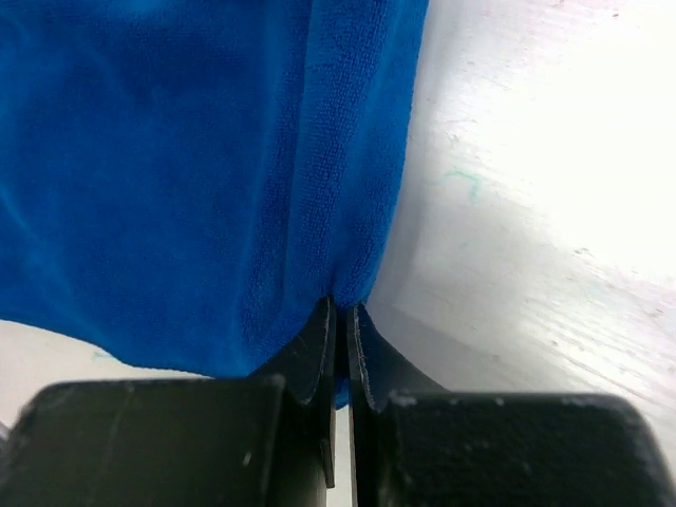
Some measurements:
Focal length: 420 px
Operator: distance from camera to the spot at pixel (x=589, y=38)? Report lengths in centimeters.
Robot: Around 12.8 cm
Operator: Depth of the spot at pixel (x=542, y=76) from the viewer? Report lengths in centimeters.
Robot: Around 13.4 cm
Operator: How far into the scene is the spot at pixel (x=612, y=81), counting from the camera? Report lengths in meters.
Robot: Around 0.128 m
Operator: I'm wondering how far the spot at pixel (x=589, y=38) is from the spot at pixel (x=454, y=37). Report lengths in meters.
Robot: Around 0.042 m
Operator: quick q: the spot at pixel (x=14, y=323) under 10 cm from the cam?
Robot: No
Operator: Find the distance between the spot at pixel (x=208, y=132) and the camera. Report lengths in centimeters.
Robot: Around 16.6 cm
